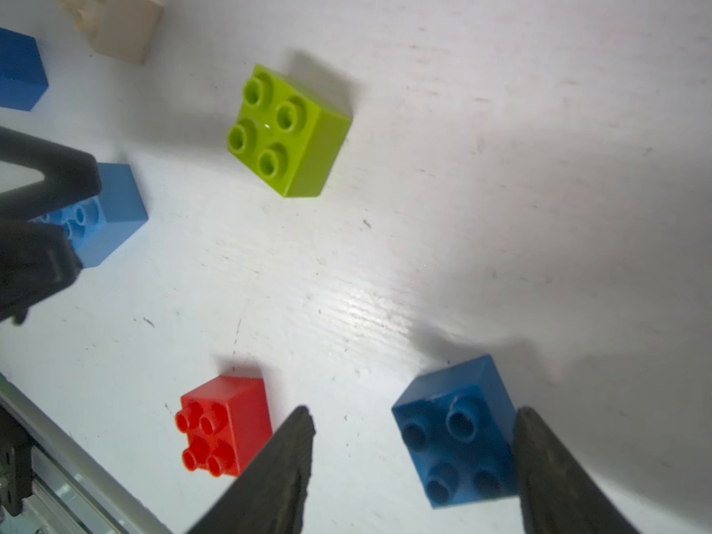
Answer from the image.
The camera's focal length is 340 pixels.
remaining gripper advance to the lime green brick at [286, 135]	4.9 cm
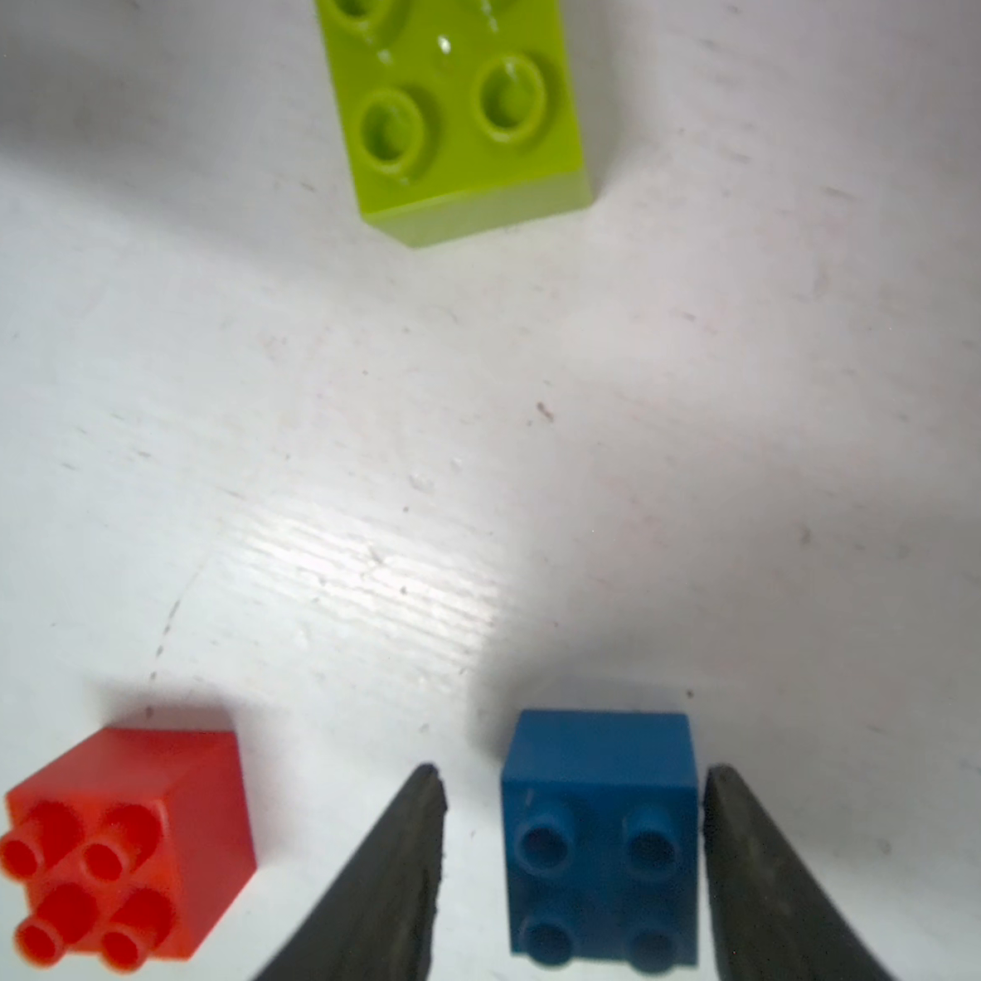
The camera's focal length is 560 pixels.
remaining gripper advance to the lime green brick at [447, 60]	2.8 cm
